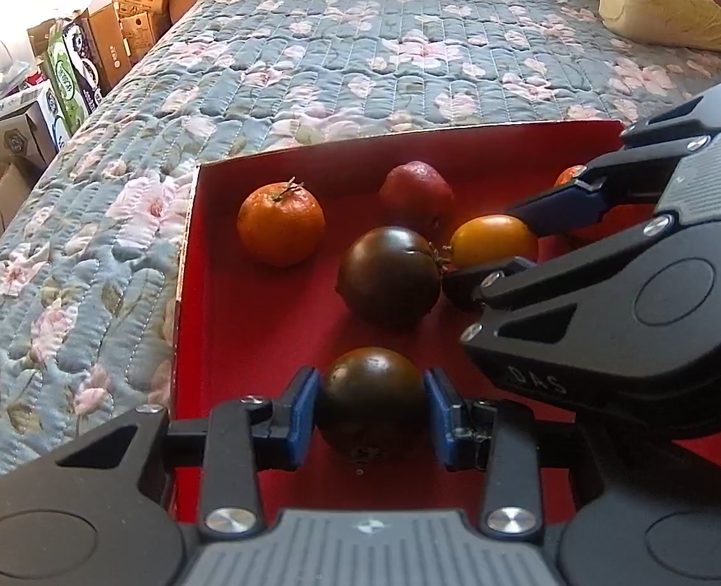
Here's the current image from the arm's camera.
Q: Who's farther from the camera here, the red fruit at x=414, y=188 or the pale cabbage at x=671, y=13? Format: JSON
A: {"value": "pale cabbage"}
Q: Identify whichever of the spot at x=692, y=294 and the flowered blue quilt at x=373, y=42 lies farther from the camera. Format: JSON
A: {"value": "flowered blue quilt at x=373, y=42"}
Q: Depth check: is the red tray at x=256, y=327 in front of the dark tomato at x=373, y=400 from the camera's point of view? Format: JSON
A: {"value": false}
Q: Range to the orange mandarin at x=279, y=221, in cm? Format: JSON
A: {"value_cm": 19.6}
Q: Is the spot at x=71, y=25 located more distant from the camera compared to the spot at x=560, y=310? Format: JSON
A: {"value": true}
